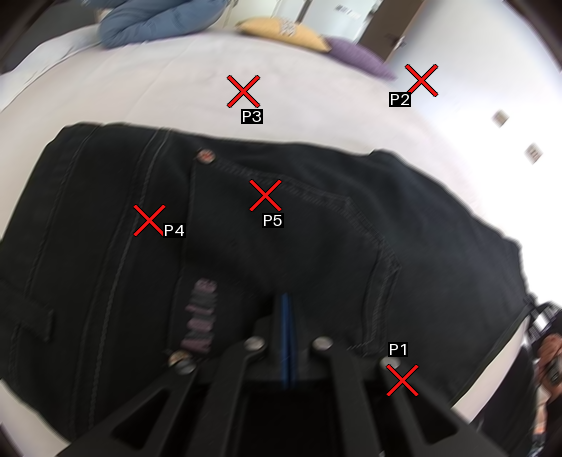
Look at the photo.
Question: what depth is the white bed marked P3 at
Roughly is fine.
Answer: 27 centimetres

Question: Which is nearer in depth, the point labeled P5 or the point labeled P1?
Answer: the point labeled P1

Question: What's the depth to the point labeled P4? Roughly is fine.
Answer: 11 centimetres

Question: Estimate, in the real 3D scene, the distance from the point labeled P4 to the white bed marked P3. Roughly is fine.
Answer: 25 centimetres

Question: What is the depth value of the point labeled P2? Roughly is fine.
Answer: 145 centimetres

